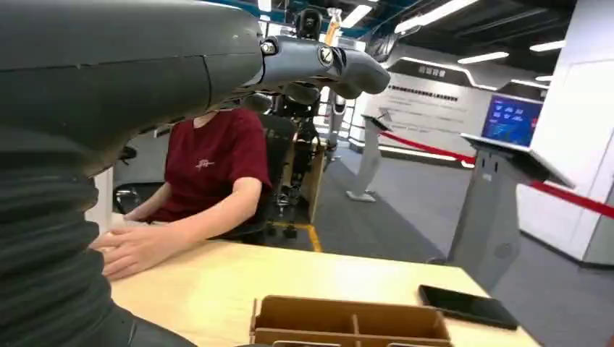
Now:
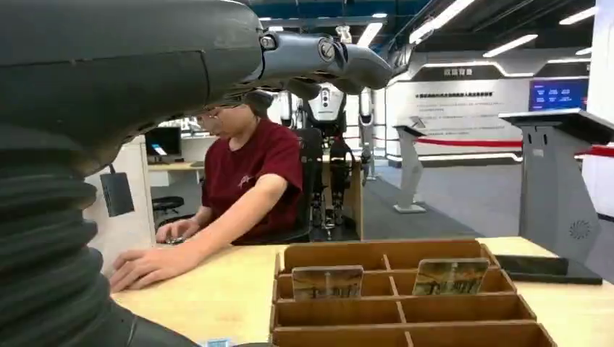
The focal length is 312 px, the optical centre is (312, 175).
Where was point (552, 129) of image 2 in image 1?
[504, 159]
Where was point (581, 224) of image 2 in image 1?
[505, 246]
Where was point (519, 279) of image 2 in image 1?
[451, 316]
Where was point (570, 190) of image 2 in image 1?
[505, 216]
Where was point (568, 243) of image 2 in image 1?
[491, 261]
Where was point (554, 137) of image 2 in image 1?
[503, 167]
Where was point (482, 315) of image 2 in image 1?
out of view
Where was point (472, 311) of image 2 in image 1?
out of view
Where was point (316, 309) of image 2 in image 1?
out of view
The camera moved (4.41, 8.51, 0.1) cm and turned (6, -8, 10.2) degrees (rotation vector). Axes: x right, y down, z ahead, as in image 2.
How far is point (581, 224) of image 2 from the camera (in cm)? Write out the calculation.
Match in image 1: (505, 246)
Lens distortion: small
With the camera's turn undone = (505, 246) rotated by (-6, 8, -10.2) degrees = (592, 246)
Shift in y = 246 - 224 = 22 px
Pixels from centre = 246 - 175 = 71 px
Depth = (focal length * move down - pixels from centre * move ahead) / shift = (312 * 8.51 - 71 * 0.1) / 22 = (2655.12 - 7.1) / 22 = 2648.02 / 22 = 120.4 cm
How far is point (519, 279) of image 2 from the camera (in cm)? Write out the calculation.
Match in image 1: (451, 316)
Lens distortion: small
With the camera's turn undone = (451, 316) rotated by (-6, 8, -10.2) degrees = (547, 336)
Shift in y = 336 - 279 = 57 px
Pixels from centre = 336 - 175 = 161 px
Depth = (focal length * move down - pixels from centre * move ahead) / shift = (312 * 8.51 - 161 * 0.1) / 57 = (2655.12 - 16.1) / 57 = 2639.02 / 57 = 46.3 cm
